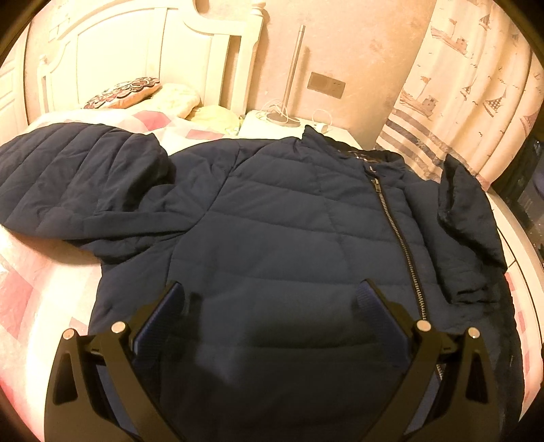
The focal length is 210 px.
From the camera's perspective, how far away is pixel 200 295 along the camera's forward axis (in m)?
0.123

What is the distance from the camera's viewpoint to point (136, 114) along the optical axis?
256mm

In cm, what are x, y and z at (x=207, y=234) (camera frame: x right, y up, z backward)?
(-4.9, -0.9, -15.7)

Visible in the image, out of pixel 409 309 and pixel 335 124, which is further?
pixel 335 124

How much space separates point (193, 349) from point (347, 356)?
9.9 centimetres

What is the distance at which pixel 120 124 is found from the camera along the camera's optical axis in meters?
0.224

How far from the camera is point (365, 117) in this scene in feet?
3.040

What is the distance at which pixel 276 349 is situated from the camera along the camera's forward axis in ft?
0.368

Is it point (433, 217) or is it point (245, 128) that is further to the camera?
point (245, 128)

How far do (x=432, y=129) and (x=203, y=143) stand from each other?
83.8cm

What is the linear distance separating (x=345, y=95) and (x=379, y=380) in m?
1.095

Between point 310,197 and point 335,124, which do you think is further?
point 335,124

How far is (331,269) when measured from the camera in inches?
6.22

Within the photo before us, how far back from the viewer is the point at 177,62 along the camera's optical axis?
686mm

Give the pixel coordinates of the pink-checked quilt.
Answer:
(31, 292)

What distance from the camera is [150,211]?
146 mm

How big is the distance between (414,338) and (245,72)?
3.262ft

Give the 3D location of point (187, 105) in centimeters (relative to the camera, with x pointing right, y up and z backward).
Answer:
(-33.3, 46.9, -69.7)
